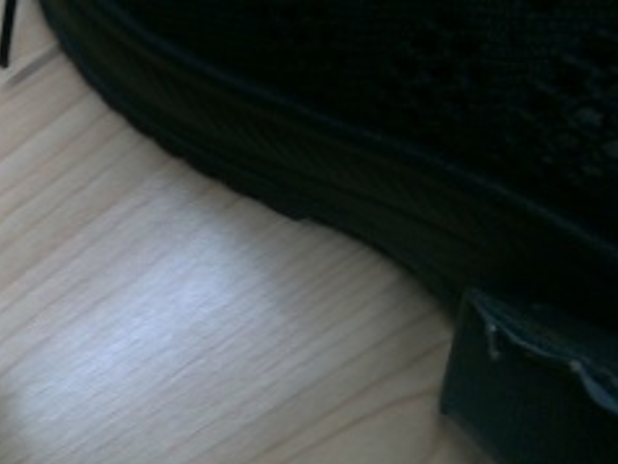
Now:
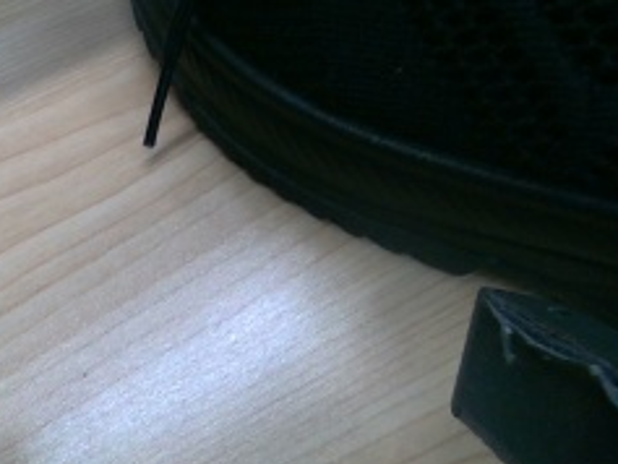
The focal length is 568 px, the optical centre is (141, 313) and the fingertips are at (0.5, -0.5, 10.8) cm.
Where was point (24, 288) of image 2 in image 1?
out of view
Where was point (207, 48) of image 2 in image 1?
out of view
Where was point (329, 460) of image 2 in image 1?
[247, 420]
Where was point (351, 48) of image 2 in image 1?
out of view
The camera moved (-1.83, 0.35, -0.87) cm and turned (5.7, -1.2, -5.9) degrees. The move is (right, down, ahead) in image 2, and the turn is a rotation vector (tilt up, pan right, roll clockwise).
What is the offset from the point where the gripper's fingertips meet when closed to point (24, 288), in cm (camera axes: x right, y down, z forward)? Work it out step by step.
Match in image 1: out of view, so can't triangulate
Depth ≈ 13.7 cm
Right of the camera = (x - centre x) · depth / focal length = (24 - 141) · 13.7 / 568 = -2.8 cm
Down from the camera = (y - centre y) · depth / focal length = (288 - 313) · 13.7 / 568 = -0.6 cm
Offset = (right, down, depth) - fingertips = (-2.8, -0.6, 13.7) - (0.5, -0.5, 10.8) = (-3.3, -0.1, 2.9) cm
Between the fingers? no
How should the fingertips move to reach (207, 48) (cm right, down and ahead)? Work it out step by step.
Match in image 1: out of view, so can't triangulate
Depth ≈ 13.7 cm
Right of the camera = (x - centre x) · depth / focal length = (207 - 141) · 13.7 / 568 = 1.6 cm
Down from the camera = (y - centre y) · depth / focal length = (48 - 313) · 13.7 / 568 = -6.4 cm
Offset = (right, down, depth) - fingertips = (1.6, -6.4, 13.7) - (0.5, -0.5, 10.8) = (1.1, -5.9, 2.9) cm
Between the fingers? no
